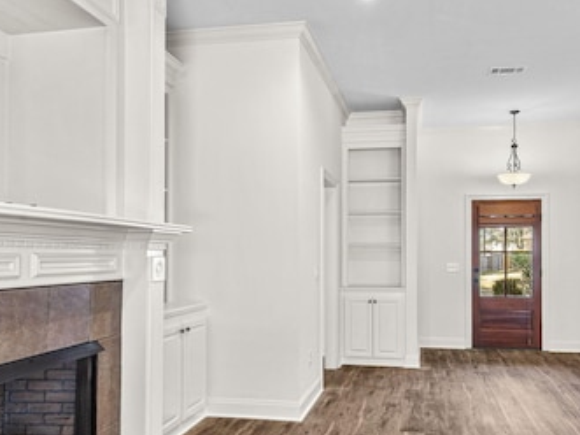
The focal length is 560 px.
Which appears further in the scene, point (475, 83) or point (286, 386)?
point (475, 83)

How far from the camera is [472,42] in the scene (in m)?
4.51

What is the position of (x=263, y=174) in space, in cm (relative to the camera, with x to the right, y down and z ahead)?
(-18, -31, 424)

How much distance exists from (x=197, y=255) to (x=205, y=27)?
171 cm

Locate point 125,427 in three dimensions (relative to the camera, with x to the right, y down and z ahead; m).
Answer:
(-0.86, 1.11, 2.95)

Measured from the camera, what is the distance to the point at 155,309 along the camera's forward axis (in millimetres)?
3092

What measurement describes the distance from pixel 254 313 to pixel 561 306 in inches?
180

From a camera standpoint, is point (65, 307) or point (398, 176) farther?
point (398, 176)

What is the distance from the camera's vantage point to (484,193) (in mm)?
7217

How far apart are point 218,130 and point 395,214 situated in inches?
119

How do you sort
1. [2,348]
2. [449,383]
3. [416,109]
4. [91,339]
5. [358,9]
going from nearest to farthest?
1. [2,348]
2. [91,339]
3. [358,9]
4. [449,383]
5. [416,109]

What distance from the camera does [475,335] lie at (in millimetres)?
7101

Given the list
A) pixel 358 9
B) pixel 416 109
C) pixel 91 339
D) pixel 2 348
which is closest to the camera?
pixel 2 348

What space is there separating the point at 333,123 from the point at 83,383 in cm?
395

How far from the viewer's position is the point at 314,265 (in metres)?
4.59

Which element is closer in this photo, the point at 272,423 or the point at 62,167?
the point at 62,167

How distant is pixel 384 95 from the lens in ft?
19.5

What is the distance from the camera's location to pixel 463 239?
723cm

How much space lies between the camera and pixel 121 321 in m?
3.01

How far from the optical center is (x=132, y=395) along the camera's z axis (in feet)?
9.75

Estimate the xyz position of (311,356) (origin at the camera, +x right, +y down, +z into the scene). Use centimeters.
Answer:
(18, 115, 450)

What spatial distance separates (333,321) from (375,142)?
2137 millimetres

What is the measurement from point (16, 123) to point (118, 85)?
527mm
